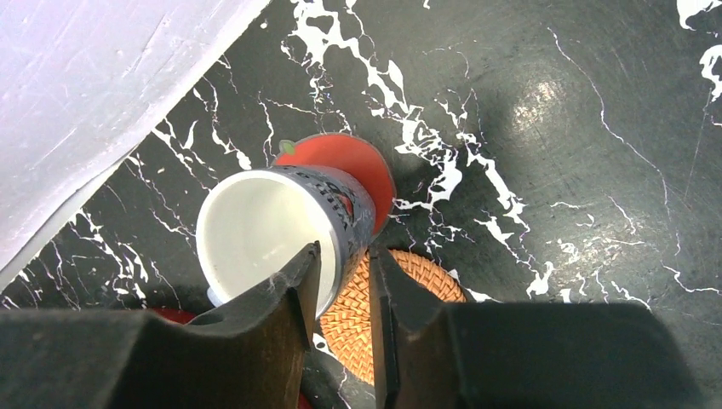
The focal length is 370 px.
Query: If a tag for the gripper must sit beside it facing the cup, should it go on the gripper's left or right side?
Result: Left
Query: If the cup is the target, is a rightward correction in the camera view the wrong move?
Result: Yes
